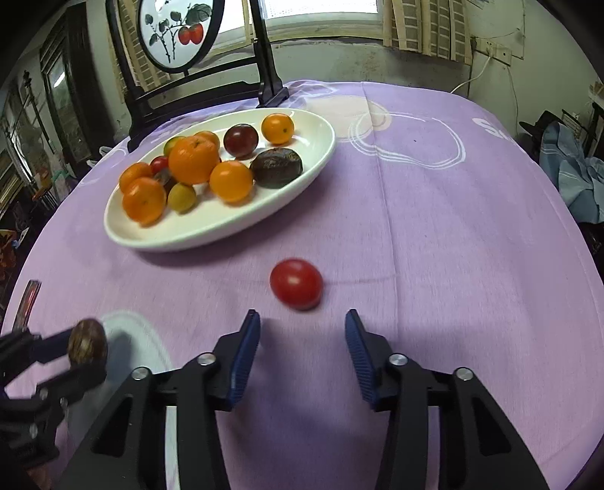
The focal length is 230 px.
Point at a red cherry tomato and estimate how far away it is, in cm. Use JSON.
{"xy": [296, 283], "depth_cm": 11.8}
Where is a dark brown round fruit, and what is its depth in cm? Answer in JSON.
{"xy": [240, 140], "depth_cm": 21.4}
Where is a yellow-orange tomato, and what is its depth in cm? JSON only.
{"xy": [231, 179], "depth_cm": 16.3}
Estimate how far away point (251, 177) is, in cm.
17.2
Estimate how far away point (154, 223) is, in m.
0.18
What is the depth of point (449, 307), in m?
0.12
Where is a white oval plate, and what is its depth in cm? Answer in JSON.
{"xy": [231, 220], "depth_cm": 13.1}
